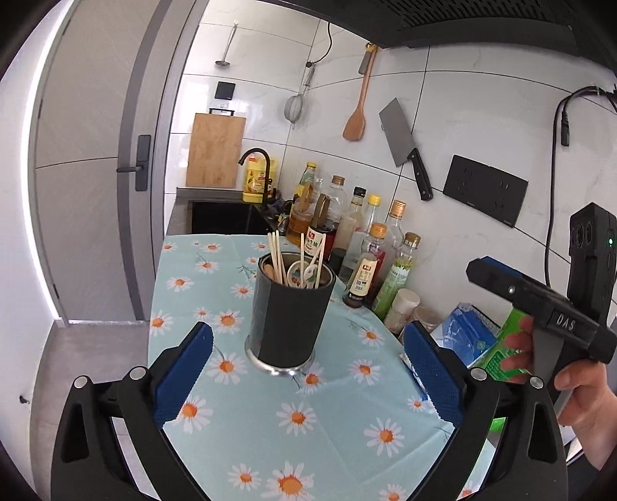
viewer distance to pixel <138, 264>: 1080mm
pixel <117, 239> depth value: 958mm
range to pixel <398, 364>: 399mm
